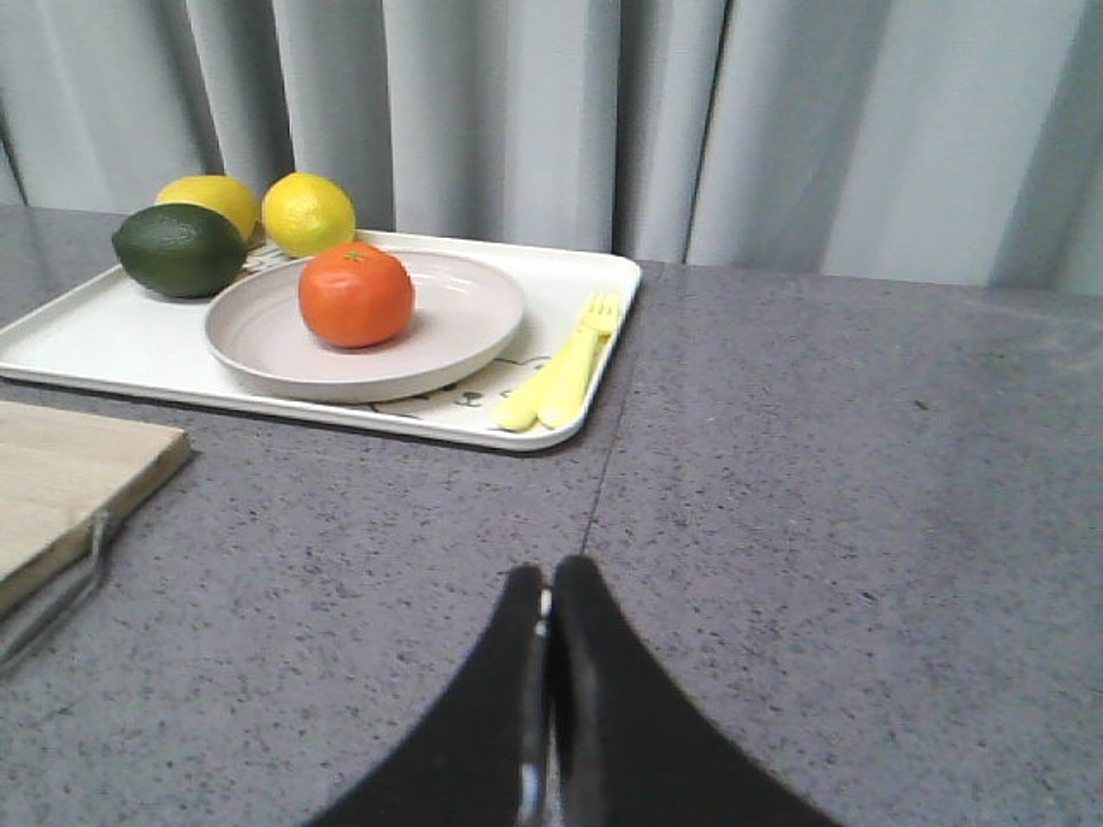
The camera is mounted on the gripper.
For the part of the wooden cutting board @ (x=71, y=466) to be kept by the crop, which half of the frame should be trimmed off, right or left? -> right
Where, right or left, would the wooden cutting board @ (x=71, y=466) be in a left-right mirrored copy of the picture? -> right
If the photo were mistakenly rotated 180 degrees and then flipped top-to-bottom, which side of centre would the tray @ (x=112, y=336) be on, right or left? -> right
